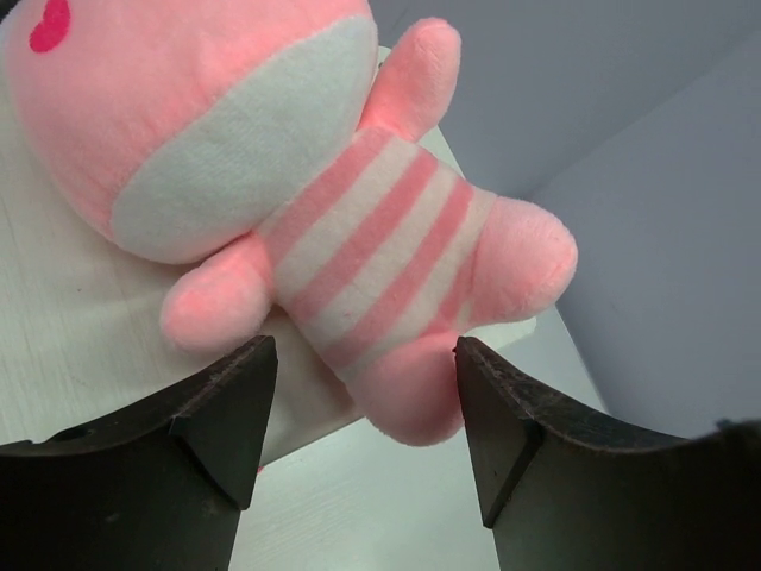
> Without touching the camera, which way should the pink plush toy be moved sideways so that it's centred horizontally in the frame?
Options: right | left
right
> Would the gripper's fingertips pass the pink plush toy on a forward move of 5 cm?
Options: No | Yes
Yes
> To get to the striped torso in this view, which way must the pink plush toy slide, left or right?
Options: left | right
right
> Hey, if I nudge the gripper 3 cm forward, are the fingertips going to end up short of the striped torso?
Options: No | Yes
No
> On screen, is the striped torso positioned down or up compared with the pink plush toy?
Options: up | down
down
